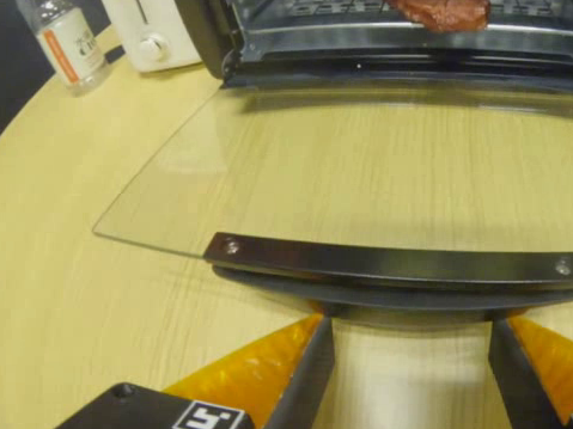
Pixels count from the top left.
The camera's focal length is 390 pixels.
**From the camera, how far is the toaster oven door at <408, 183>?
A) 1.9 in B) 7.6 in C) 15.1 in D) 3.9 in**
B)

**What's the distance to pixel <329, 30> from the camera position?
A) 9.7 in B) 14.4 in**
A)

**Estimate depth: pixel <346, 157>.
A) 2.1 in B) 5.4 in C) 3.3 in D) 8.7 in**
D)

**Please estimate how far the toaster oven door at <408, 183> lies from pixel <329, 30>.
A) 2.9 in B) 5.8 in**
B)

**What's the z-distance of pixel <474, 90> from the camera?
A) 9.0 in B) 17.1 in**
A)

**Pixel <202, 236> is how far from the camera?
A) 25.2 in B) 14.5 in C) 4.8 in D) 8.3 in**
D)

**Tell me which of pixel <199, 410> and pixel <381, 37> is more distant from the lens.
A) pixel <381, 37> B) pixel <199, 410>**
A)

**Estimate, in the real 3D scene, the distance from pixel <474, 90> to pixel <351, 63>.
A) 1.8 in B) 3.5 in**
B)

